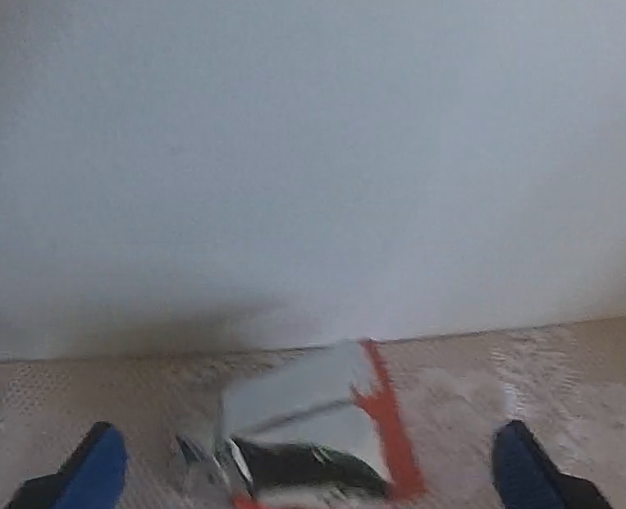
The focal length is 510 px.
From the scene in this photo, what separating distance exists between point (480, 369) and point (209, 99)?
3.63 inches

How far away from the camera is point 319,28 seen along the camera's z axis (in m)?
0.082

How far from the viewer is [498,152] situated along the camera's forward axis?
10.4 centimetres

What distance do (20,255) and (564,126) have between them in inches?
5.55

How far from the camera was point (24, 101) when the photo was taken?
88 mm

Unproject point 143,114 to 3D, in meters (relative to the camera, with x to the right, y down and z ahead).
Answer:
(-0.033, -0.028, 0.094)

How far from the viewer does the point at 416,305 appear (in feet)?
0.456

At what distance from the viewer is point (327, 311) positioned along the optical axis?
14.1cm

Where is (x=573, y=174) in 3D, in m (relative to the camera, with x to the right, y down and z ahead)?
(0.062, -0.020, 0.108)

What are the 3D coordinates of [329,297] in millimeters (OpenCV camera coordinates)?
(4, 12, 138)

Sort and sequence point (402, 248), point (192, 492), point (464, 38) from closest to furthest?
point (464, 38) < point (192, 492) < point (402, 248)

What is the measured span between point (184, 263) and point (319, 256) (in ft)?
0.117

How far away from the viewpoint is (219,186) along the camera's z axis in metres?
0.111

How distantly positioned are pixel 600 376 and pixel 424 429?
54 millimetres

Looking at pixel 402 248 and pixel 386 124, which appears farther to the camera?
pixel 402 248

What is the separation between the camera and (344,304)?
0.458 ft

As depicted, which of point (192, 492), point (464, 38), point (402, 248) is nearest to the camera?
point (464, 38)

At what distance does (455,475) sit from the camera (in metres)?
0.108

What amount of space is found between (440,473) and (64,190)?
0.364 feet

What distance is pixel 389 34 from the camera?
83 mm

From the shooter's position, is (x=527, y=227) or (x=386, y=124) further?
(x=527, y=227)

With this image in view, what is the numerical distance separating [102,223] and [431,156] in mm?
79

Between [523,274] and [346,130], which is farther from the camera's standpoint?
[523,274]
